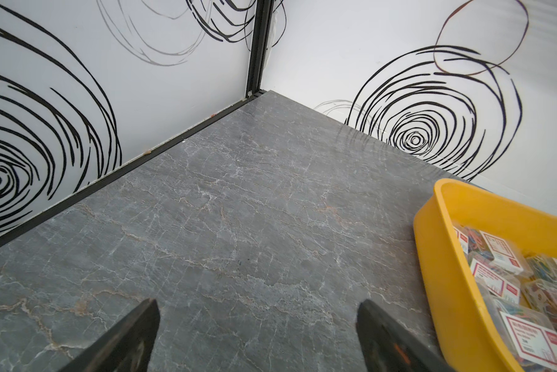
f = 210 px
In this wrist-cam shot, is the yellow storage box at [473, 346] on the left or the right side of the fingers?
Right
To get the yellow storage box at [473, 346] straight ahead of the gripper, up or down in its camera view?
Down
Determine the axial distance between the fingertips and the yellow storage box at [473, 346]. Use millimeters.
Roughly 36 millimeters
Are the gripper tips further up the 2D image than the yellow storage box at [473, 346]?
Yes
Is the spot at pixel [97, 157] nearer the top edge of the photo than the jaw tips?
Yes
